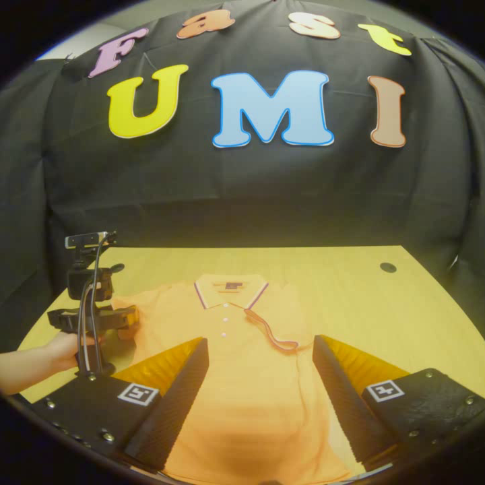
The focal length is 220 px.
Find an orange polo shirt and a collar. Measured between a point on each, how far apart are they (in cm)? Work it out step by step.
Orange polo shirt: pixel (277, 406), depth ~ 23.0 cm
Collar: pixel (247, 285), depth ~ 50.0 cm
Gap across the image ~ 17.0 cm
Depth gap = 50.0 - 23.0 = 27.0 cm
Straight-line distance = sqrt(gap across the image**2 + depth gap**2) = sqrt(17.0**2 + 27.0**2) = 31.9 cm
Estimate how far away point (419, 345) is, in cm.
29.2
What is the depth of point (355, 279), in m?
0.510
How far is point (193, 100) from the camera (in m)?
0.475
